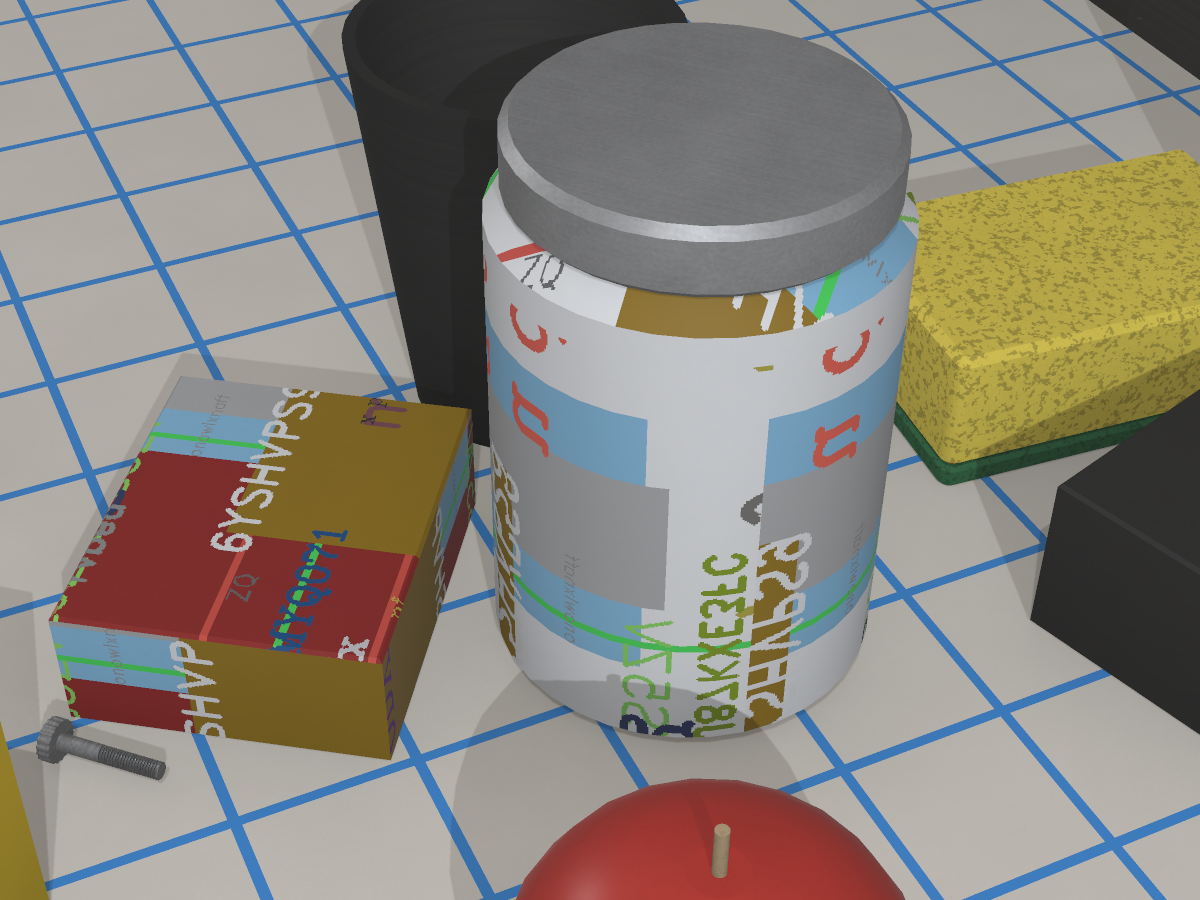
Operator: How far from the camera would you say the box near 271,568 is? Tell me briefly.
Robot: Looks like 0.418 m.
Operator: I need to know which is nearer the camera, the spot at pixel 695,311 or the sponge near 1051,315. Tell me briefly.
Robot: The spot at pixel 695,311 is closer to the camera.
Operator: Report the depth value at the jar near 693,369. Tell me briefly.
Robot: 0.353 m from the camera.
